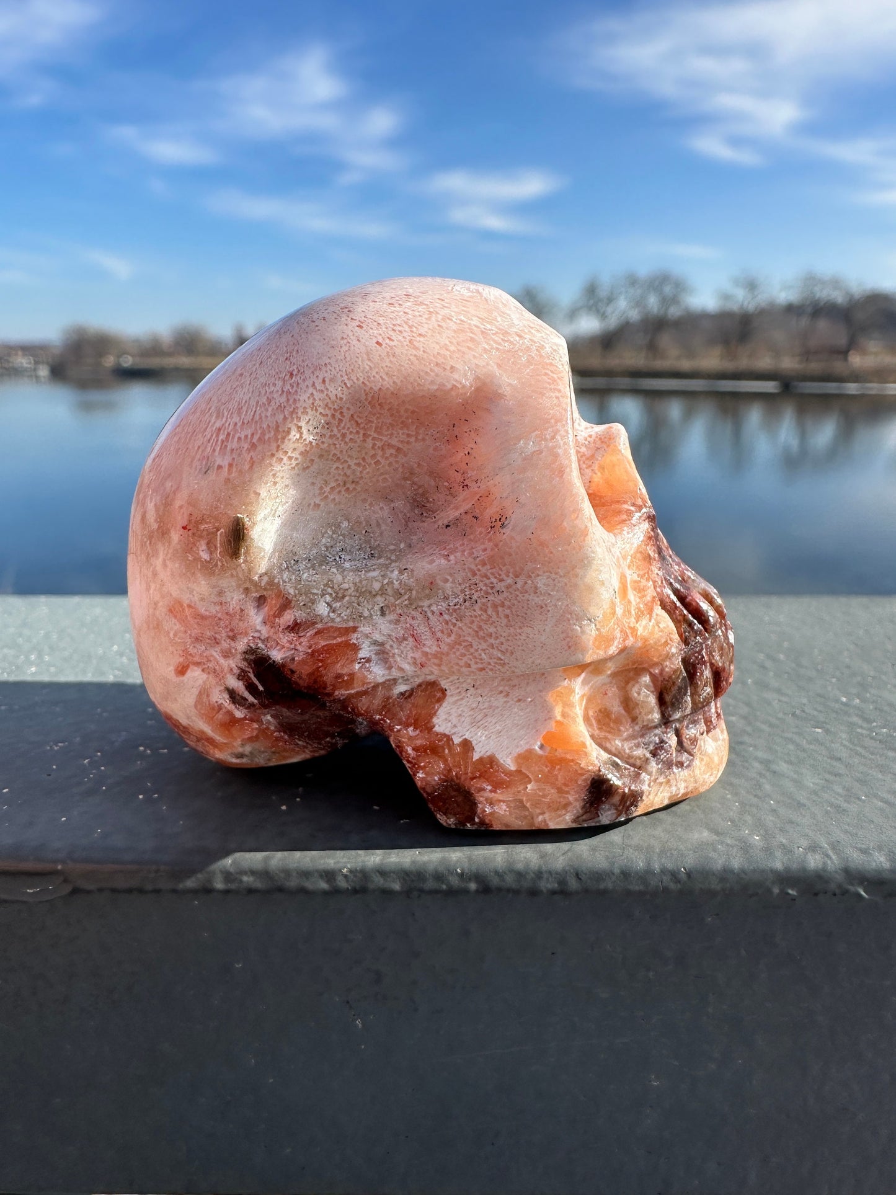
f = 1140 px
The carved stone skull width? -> 0.057 meters.
